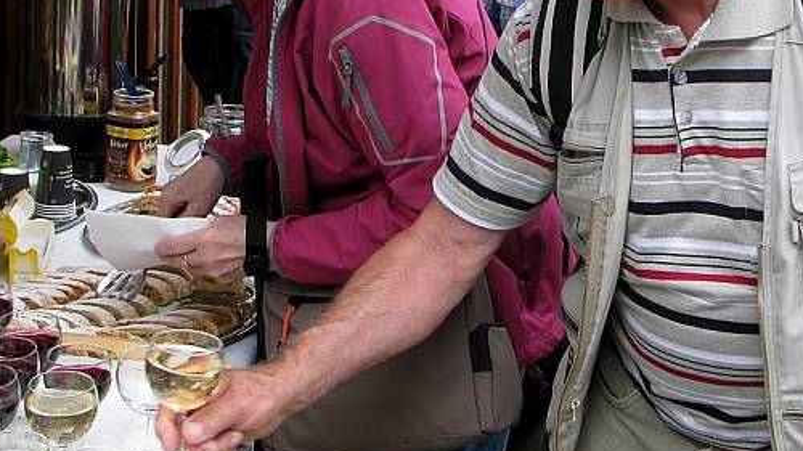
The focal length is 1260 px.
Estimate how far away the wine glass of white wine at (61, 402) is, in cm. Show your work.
Endpoints: (61, 368), (61, 447)
Actual span ≈ 10.3 cm
Apparent span = 447 − 368 = 79 px
Distance = focal length × actual span / apparent span = 1260 × 10.3 / 79 = 164.3 cm
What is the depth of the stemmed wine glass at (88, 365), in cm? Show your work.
Endpoints: (53, 348), (111, 383)
Actual span ≈ 10.0 cm
Apparent span = √((111 − 53)² + (383 − 348)²) = 68 px
Distance = focal length × actual span / apparent span = 1260 × 10.0 / 68 = 185.3 cm
